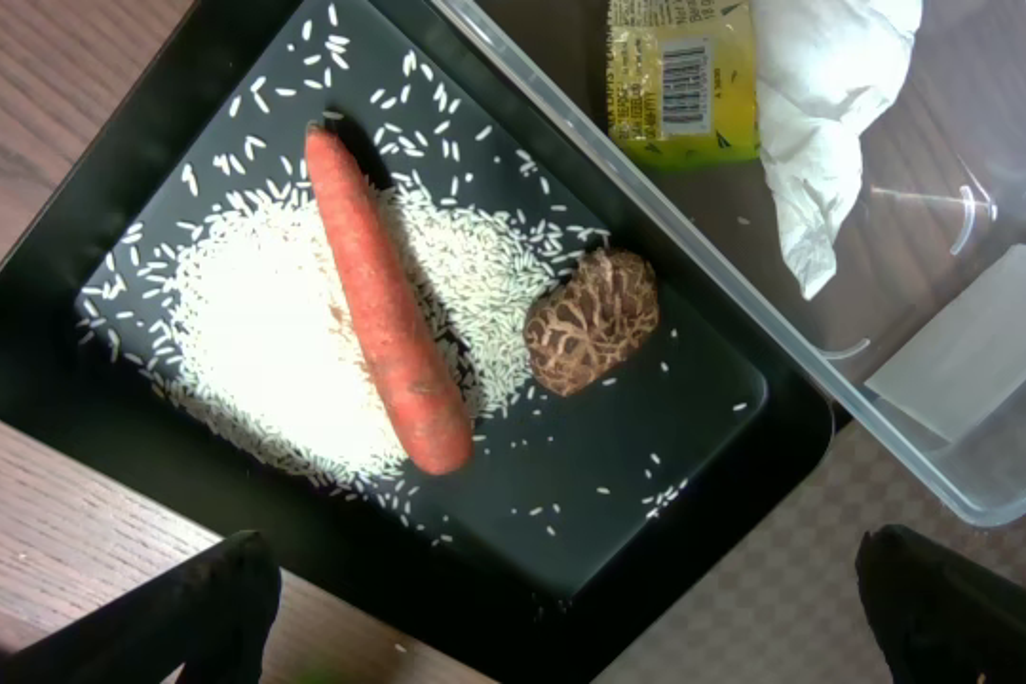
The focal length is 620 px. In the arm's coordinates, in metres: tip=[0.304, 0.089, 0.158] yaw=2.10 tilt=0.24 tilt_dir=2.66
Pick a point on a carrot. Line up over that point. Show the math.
Carrot: at (417, 388)
Where the gripper would land: (484, 295)
Gap right in the image ≈ -0.028 m
Gap up in the image ≈ -0.028 m
Image right, in the arm's axes = (cos(yaw), sin(yaw)) = (cos(2.10), sin(2.10)) = (-0.505, 0.863)
Image up, in the arm's axes = (-sin(yaw), cos(yaw)) = (-0.863, -0.505)
Move = gap right * image right + gap up * image up = -0.028 * (-0.505, 0.863) + (-0.028) * (-0.863, -0.505) = (0.038, -0.010) m
Goal = tip + move = (0.304, 0.089) + (0.038, -0.010) = (0.342, 0.079) m
Length of the move = sqrt(0.038^2 + (-0.010)^2) = 0.039 m
Lined up to begin with (within 0.02 m)? 0.039 >= 0.02, so no
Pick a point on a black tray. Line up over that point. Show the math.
Black tray: at (531, 601)
Where the gripper would land: (484, 295)
Gap right in the image ≈ 0.017 m
Gap up in the image ≈ -0.161 m
Image right, in the arm's axes = (cos(yaw), sin(yaw)) = (cos(2.10), sin(2.10)) = (-0.505, 0.863)
Image up, in the arm's axes = (-sin(yaw), cos(yaw)) = (-0.863, -0.505)
Move = gap right * image right + gap up * image up = 0.017 * (-0.505, 0.863) + (-0.161) * (-0.863, -0.505) = (0.130, 0.096) m
Goal = tip + move = (0.304, 0.089) + (0.130, 0.096) = (0.434, 0.185) m
Length of the move = sqrt(0.130^2 + 0.096^2) = 0.162 m
Lined up to begin with (within 0.02 m)? 0.162 >= 0.02, so no
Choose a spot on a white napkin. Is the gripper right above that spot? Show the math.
White napkin: at (835, 44)
Where the gripper would land: (484, 295)
Gap right in the image ≈ 0.123 m
Gap up in the image ≈ 0.094 m
Image right, in the arm's axes = (cos(yaw), sin(yaw)) = (cos(2.10), sin(2.10)) = (-0.505, 0.863)
Image up, in the arm's axes = (-sin(yaw), cos(yaw)) = (-0.863, -0.505)
Move = gap right * image right + gap up * image up = 0.123 * (-0.505, 0.863) + 0.094 * (-0.863, -0.505) = (-0.143, 0.059) m
Goal = tip + move = (0.304, 0.089) + (-0.143, 0.059) = (0.161, 0.148) m
Length of the move = sqrt((-0.143)^2 + 0.059^2) = 0.155 m
Lined up (within 0.02 m)? 0.155 >= 0.02, so no
